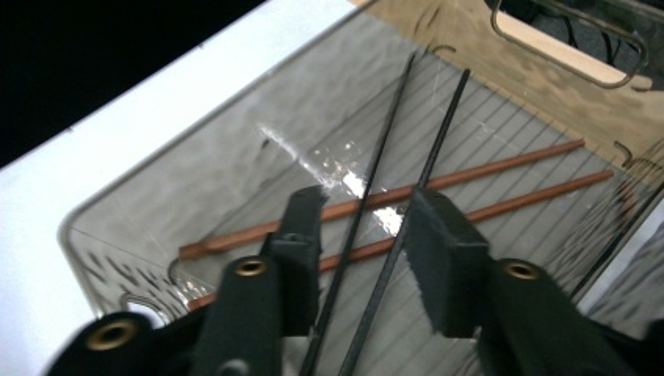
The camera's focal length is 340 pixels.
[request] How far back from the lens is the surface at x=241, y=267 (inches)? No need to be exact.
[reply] Approximately 3in
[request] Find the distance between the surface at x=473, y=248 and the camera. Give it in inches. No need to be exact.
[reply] Approximately 3in
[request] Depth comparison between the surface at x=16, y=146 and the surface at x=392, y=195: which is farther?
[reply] The surface at x=16, y=146
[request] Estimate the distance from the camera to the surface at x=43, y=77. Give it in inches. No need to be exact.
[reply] Approximately 12in
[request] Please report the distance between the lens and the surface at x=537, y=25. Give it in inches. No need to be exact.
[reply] Approximately 8in
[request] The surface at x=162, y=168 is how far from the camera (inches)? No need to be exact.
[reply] Approximately 6in
